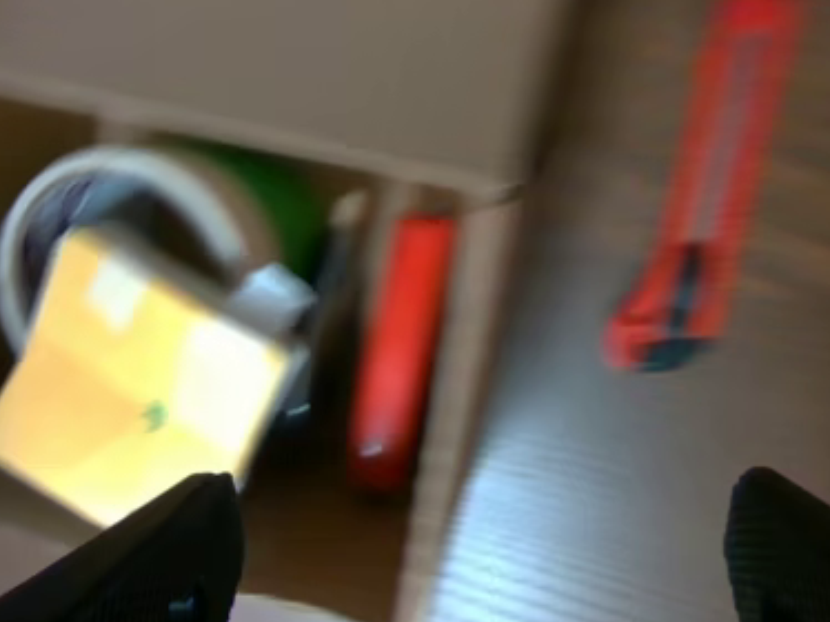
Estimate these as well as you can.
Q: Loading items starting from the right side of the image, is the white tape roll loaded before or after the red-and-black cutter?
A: after
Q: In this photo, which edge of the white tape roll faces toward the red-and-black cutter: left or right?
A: right
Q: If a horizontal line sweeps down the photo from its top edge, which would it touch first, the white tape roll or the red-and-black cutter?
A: the white tape roll
